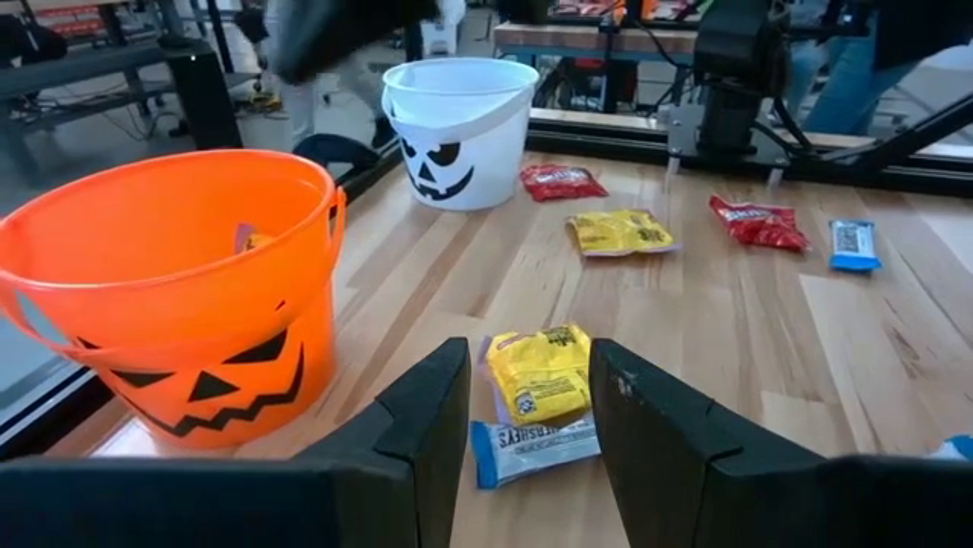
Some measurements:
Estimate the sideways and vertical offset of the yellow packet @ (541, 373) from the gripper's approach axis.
Right 1.8 cm, down 8.6 cm.
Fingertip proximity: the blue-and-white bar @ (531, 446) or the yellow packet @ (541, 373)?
The blue-and-white bar.
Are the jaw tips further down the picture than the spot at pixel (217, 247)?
Yes.
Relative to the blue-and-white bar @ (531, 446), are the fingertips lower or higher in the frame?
Higher.
